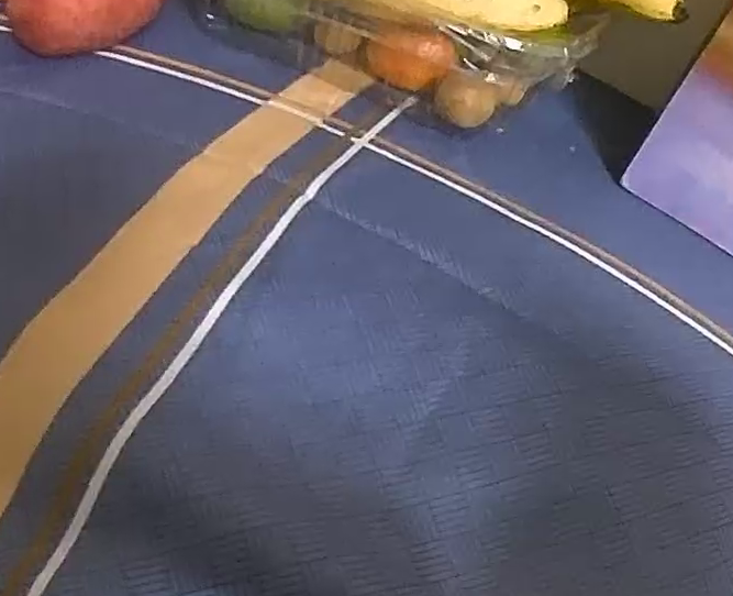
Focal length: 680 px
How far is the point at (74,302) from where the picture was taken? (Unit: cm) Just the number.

19.3

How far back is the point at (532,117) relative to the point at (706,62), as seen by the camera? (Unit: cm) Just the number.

6.2

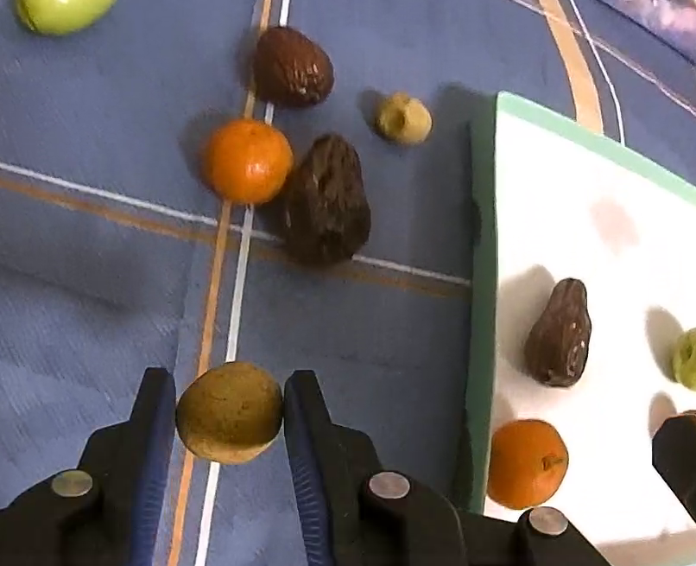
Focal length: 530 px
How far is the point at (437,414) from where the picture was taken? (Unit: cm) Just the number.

21.9

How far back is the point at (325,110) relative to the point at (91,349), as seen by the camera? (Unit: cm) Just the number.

6.8

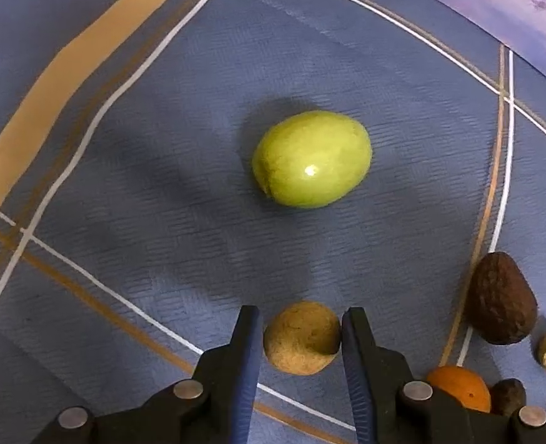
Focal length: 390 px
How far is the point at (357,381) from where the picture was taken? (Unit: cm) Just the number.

8.7

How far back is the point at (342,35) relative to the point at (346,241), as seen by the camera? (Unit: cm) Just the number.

3.8

